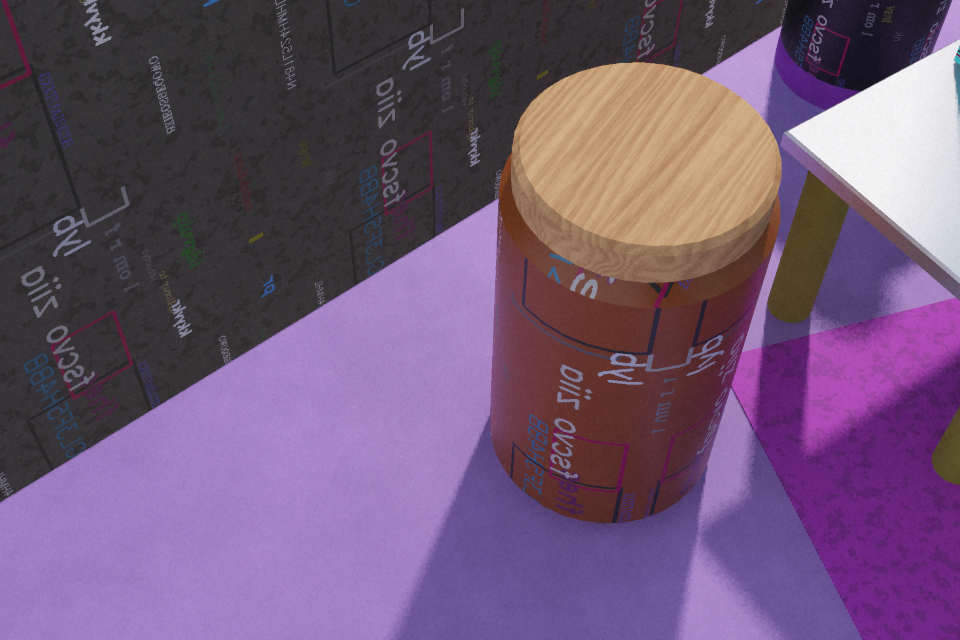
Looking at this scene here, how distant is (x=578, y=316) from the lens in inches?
14.14

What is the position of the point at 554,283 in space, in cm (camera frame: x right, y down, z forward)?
(2.1, -1.0, 35.5)

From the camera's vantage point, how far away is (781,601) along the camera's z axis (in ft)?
1.431

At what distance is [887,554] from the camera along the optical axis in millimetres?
447

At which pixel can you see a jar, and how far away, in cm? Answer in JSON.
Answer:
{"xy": [626, 284], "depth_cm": 34.8}

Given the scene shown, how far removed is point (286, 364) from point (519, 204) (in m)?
0.168

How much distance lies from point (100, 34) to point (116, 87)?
0.033m

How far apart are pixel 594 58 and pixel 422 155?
6.02 inches

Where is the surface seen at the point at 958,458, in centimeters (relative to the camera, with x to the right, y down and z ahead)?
(17.1, 4.9, 45.3)

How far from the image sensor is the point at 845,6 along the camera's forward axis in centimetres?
54.0

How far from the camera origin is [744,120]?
36.5 centimetres

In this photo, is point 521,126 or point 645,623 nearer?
point 521,126

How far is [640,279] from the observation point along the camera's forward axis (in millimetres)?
344

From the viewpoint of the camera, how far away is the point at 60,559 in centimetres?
44.2

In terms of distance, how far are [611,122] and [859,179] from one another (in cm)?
10.4

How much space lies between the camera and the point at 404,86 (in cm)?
76.8

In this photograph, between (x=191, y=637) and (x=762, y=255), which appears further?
(x=191, y=637)

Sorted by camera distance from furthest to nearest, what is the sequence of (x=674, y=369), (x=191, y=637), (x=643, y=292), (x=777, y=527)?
1. (x=777, y=527)
2. (x=191, y=637)
3. (x=674, y=369)
4. (x=643, y=292)
